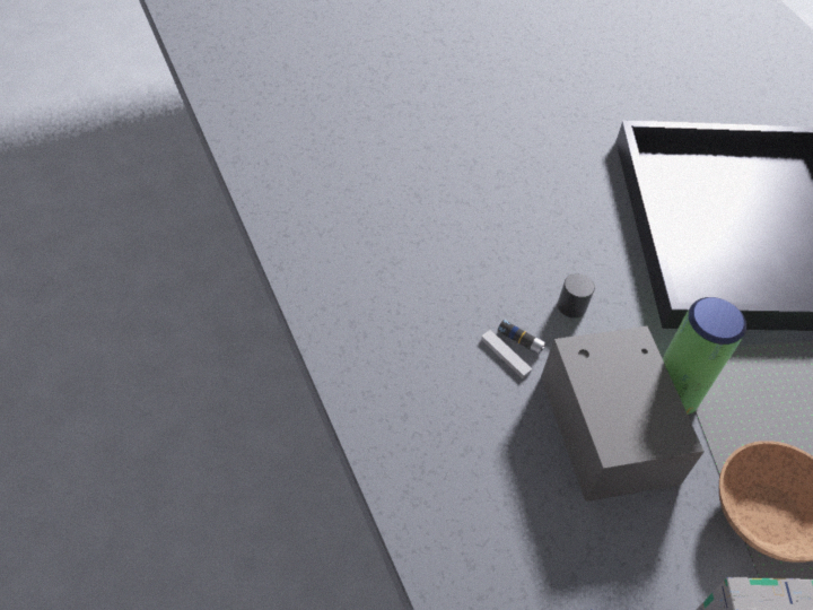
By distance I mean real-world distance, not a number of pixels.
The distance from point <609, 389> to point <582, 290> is 0.142 m.
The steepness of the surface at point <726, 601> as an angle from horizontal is 89 deg.
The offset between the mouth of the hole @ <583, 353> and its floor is 0.003 m.
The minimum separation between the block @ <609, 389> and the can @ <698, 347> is 0.004 m.
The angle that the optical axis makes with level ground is 53 deg.
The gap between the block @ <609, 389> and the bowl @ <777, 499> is 0.024 m.
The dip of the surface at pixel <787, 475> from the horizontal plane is 43 deg.
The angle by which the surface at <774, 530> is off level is 0 deg.
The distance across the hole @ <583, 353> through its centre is 0.011 m.
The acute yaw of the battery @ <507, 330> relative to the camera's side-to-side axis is 34 deg.
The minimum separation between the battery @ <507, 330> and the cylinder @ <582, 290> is 0.051 m.
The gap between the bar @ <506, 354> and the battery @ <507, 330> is 0.006 m.
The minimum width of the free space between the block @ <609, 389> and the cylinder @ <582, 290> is 0.065 m.
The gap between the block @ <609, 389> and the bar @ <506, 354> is 0.011 m.
